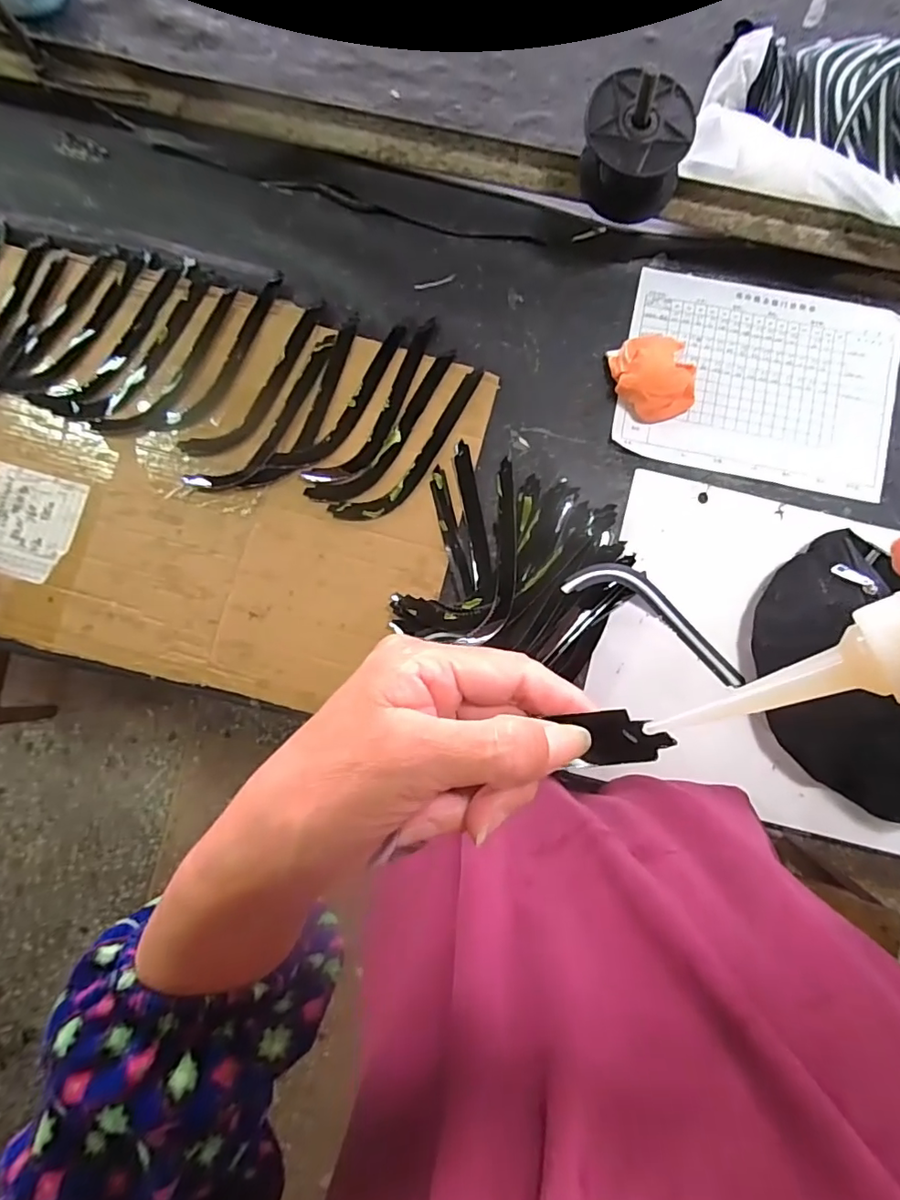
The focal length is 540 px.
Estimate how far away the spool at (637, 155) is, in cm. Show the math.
Edge pixels: (637, 67), (637, 223)
True size: about 14.3 cm
Size in the image = 223 - 67 = 156 px
Depth = focal length * true size / size in the image = 540 * 14.3 / 156 = 49.5 cm
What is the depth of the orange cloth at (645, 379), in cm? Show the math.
Edge pixels: (608, 372), (695, 372)
True size: about 8.9 cm
Size in the image = 695 - 608 = 87 px
Depth = focal length * true size / size in the image = 540 * 8.9 / 87 = 55.2 cm
